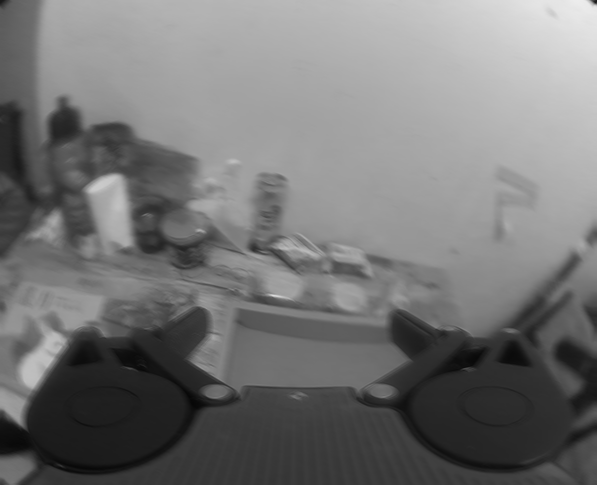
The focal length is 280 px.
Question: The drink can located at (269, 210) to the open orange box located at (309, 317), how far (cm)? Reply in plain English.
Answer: approx 22.8cm

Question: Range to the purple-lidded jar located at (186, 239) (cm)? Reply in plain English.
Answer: 48.2cm.

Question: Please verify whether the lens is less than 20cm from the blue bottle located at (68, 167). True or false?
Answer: false

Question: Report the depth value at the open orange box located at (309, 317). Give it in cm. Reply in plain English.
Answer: That's 42.3cm.

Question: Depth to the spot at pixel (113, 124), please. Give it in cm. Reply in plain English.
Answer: 47.2cm from the camera.

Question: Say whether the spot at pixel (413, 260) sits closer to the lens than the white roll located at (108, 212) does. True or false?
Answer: false

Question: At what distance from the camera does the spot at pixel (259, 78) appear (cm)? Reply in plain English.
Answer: About 45.6cm.

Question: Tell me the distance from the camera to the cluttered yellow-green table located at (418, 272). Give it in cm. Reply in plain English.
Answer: Estimated at 65.2cm.

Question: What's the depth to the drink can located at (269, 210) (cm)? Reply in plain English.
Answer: Maybe 54.3cm.

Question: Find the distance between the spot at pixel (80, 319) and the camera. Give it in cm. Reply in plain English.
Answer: I'd say 32.6cm.

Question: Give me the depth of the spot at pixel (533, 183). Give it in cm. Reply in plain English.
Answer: The spot at pixel (533, 183) sits about 50.5cm away.

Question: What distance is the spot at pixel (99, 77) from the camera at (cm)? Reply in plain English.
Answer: Maybe 43.5cm.

